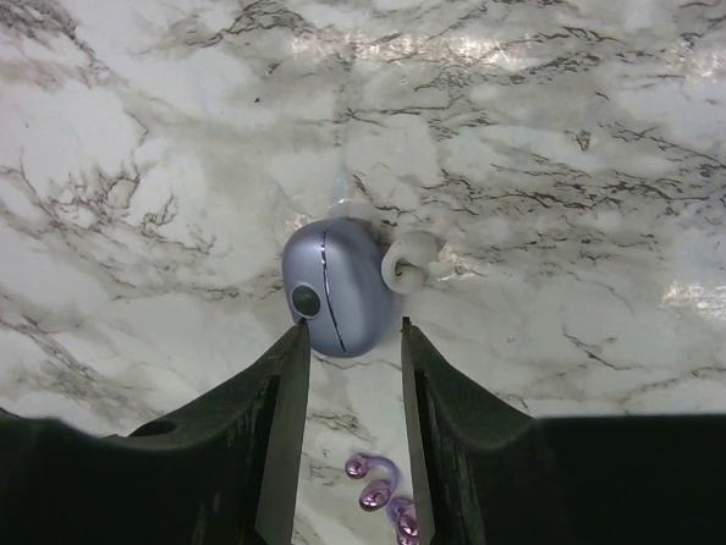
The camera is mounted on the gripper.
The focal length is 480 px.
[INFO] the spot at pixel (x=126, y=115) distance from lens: 25.2 cm
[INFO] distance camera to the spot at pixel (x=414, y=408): 10.4 cm
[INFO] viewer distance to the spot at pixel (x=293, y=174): 22.4 cm
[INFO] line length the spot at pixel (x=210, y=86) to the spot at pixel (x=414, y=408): 18.9 cm
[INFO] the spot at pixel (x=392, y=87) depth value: 19.4 cm
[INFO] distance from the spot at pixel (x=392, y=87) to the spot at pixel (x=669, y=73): 9.8 cm
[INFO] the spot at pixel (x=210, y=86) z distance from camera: 22.6 cm
